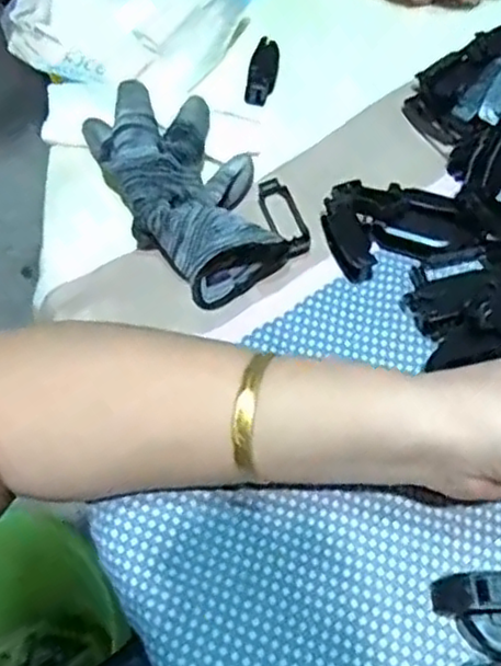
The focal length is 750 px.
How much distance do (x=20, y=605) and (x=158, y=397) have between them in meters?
0.751

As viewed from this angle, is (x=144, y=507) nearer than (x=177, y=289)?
Yes

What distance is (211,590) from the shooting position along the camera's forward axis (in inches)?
12.91

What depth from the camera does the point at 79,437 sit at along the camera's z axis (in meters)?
0.323

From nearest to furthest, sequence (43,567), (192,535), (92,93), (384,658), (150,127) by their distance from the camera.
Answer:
(384,658) < (192,535) < (150,127) < (92,93) < (43,567)

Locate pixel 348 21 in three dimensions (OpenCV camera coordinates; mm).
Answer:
(70, -225, 541)

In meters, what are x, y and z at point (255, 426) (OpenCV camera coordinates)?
(0.002, 0.036, 0.292)

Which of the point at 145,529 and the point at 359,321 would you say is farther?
the point at 359,321

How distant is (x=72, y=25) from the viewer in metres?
0.515

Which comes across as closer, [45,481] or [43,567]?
[45,481]

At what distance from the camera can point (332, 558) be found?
1.084 ft

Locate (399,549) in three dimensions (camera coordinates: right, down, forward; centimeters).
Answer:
(6.6, 9.5, 33.1)

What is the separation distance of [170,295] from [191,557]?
0.463ft

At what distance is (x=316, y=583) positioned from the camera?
32.5 cm

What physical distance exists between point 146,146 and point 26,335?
0.459 ft

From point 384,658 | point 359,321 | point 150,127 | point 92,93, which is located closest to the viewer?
point 384,658

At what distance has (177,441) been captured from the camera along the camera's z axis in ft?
1.029

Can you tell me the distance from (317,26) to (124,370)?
33.6 centimetres

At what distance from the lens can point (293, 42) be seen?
0.549 metres

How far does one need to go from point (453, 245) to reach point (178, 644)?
24.0 cm

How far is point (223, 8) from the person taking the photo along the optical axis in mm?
499

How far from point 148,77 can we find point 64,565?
68.1 centimetres

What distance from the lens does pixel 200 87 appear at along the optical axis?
19.70 inches
